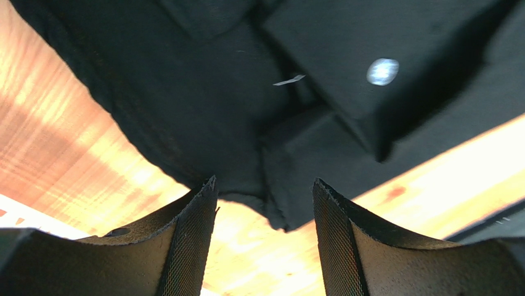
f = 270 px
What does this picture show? Two dark gripper fingers point towards a piece of dark, folded fabric lying on a light wood-grain surface.
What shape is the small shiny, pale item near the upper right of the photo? Round
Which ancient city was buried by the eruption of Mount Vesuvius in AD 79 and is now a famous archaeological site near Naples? The city was Pompeii.
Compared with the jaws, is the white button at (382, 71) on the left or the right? Right.
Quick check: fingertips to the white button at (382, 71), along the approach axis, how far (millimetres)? 34 mm.
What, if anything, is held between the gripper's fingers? Nothing; the fingers are open
